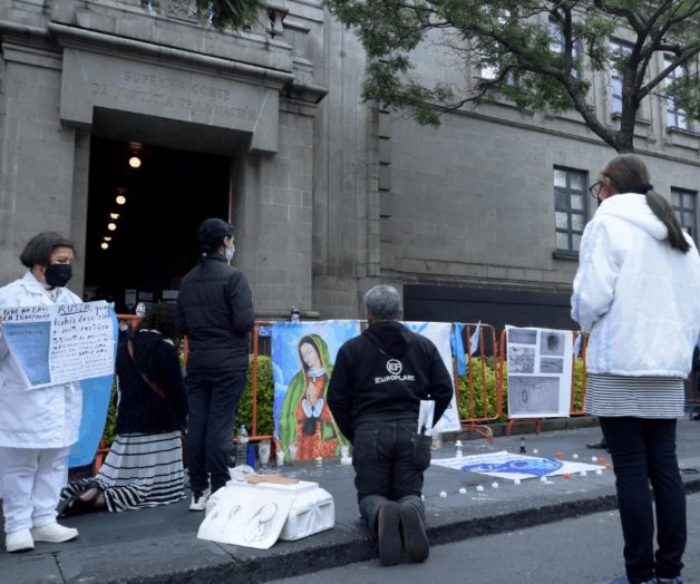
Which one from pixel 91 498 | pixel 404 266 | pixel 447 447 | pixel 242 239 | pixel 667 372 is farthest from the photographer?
pixel 404 266

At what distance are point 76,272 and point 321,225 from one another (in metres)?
4.83

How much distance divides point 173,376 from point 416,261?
10645 mm

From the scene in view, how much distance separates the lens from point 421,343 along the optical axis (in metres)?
4.73

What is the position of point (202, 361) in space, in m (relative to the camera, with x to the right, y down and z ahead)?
(-1.11, 0.52, 5.04)

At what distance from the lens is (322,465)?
750 cm

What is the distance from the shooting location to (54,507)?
4379 mm

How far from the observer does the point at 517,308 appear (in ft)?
54.9

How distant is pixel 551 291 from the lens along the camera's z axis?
1741 centimetres

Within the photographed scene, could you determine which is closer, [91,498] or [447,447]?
[91,498]

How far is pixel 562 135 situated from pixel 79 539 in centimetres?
1659

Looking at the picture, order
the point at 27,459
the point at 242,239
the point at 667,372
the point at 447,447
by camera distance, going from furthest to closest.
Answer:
the point at 242,239 > the point at 447,447 > the point at 27,459 > the point at 667,372

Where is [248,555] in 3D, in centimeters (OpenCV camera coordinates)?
(-60, 156, 399)

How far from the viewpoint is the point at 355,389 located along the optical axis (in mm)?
4590

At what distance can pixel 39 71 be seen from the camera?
10.5 meters

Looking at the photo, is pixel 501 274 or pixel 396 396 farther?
pixel 501 274

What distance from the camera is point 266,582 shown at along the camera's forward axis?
3.97 m

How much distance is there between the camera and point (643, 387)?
3248mm

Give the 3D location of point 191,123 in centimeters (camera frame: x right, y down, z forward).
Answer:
(-273, -290, 1155)

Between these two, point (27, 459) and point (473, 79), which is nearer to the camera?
point (27, 459)

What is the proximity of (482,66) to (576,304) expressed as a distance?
1214 cm

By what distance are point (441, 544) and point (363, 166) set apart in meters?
10.6

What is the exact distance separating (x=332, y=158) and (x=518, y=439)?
711 cm
